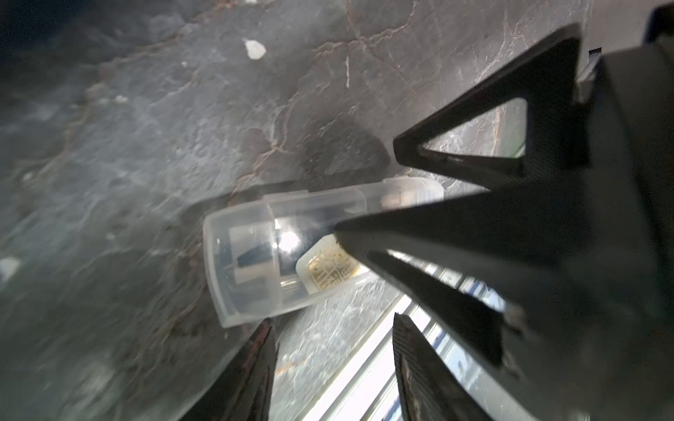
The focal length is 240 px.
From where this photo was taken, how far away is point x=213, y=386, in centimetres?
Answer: 6.2 centimetres
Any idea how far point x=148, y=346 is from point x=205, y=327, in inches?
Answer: 0.7 inches
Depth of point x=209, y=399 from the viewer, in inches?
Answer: 2.3 inches
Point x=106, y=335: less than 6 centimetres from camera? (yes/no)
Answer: no
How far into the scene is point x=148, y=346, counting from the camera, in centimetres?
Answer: 8.4 centimetres
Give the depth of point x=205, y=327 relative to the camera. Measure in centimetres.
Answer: 9.4 centimetres
